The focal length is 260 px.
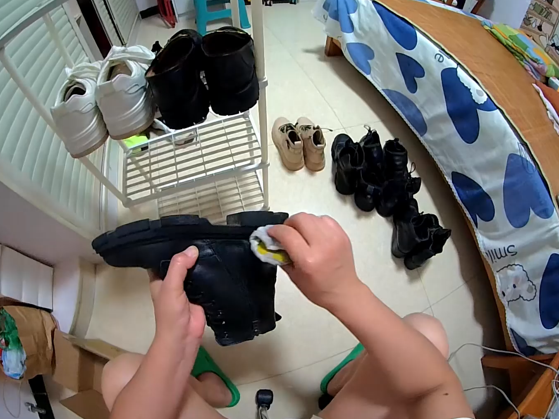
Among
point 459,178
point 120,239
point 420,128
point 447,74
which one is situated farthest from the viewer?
point 420,128

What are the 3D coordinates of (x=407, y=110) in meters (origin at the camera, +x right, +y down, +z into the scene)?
(0.518, -0.394, 0.875)

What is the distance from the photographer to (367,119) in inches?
41.19

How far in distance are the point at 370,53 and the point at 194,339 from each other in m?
1.190

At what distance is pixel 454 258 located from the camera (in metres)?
0.790

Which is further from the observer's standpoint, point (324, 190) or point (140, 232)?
point (324, 190)

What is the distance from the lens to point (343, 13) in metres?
0.907

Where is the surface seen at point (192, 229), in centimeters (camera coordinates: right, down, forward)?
(-9.8, 2.3, 27.6)

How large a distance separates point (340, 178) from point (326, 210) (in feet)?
0.405

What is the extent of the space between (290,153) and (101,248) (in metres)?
0.719

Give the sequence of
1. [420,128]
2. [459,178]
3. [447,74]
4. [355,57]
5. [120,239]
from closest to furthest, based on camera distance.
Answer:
[120,239], [447,74], [459,178], [420,128], [355,57]

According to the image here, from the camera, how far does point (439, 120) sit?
73.7cm

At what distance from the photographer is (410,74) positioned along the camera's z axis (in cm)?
78.3

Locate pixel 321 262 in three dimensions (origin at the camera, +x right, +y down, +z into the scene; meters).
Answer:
(0.045, 0.056, 0.260)

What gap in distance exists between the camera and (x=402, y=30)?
2.335ft

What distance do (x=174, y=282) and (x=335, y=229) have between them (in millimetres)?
193

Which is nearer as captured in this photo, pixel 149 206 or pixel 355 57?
pixel 149 206

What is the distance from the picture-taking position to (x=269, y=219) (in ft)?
1.063

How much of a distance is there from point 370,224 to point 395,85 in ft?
1.874

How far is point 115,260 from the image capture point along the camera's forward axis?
245mm

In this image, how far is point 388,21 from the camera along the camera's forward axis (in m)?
0.748

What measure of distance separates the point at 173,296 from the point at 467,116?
0.913 metres

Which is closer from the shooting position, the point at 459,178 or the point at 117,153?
the point at 459,178
